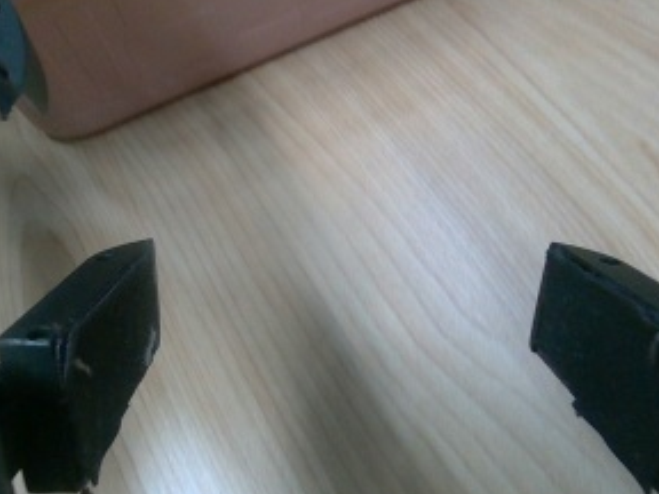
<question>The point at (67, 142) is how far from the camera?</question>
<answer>around 22.6 cm</answer>
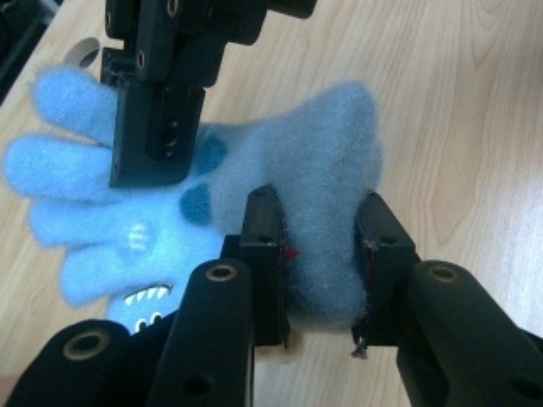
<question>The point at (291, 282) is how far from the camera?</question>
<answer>around 7.6 cm</answer>
